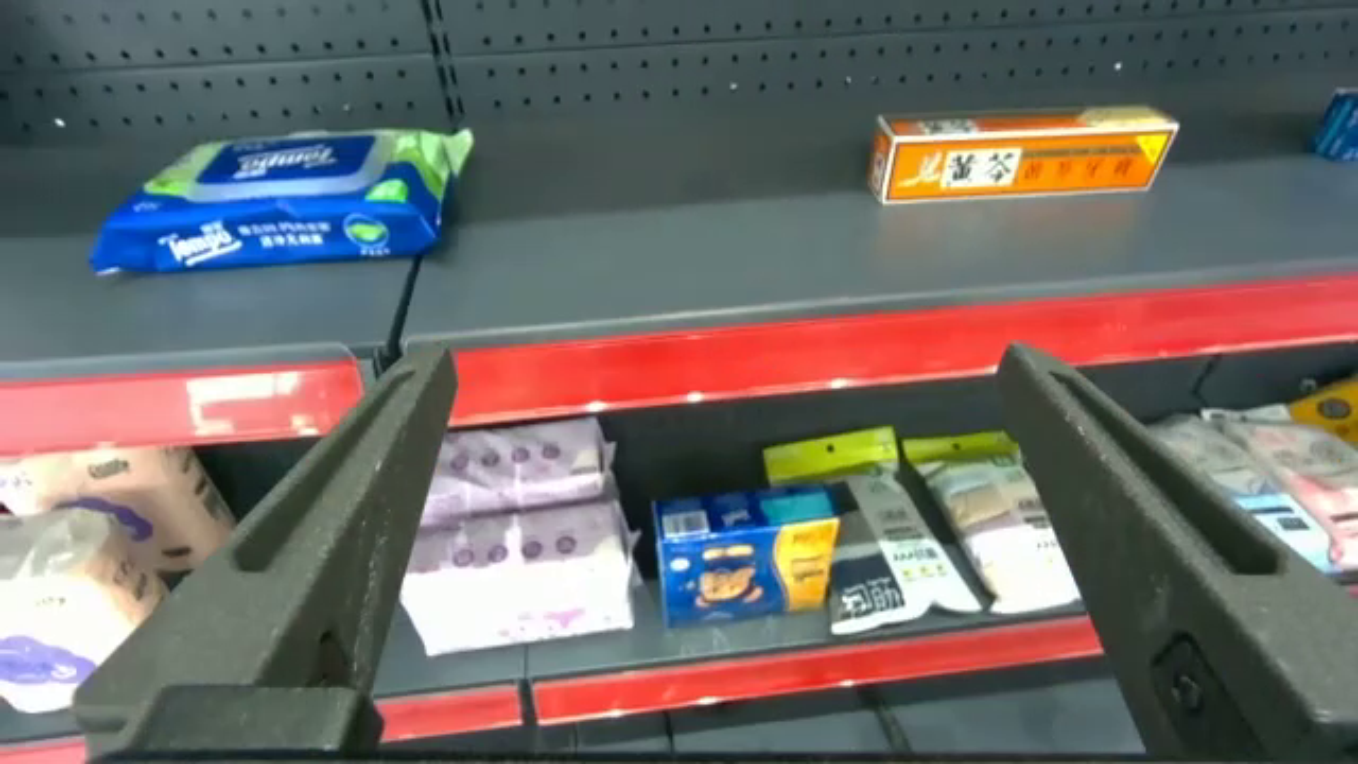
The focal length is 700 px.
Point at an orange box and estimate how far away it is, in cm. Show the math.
Position in the image: (1025, 155)
Edges: (870, 160), (1169, 148)
Span in the image = sqrt((1169 - 870)^2 + (160 - 148)^2) = 299 px
Actual span ≈ 19.4 cm
Depth = focal length * actual span / span in the image = 700 * 19.4 / 299 = 45.4 cm
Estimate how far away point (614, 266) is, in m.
0.42
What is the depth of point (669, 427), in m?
0.83
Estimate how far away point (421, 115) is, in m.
0.58
